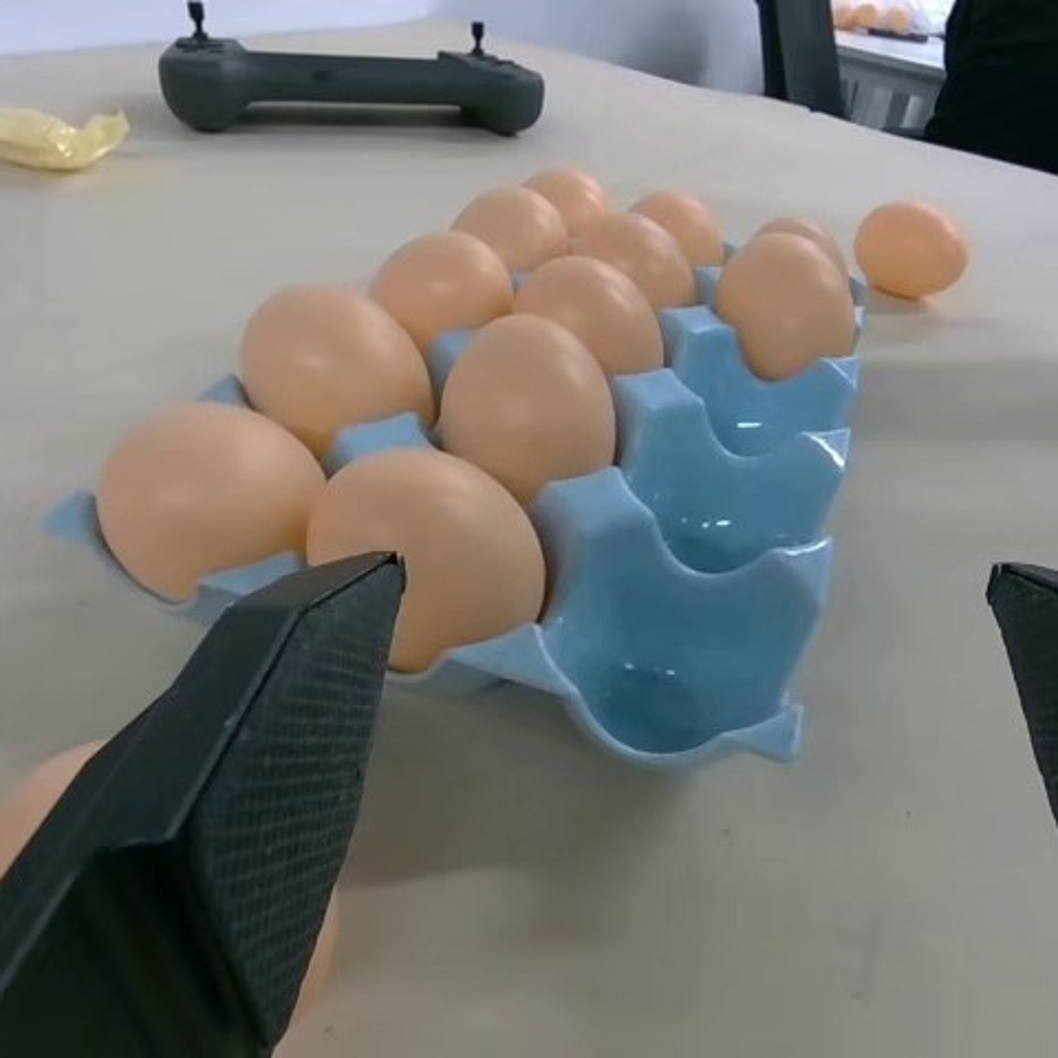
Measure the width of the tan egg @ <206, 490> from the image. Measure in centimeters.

3.8cm

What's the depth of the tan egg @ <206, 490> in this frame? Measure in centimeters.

15.3cm

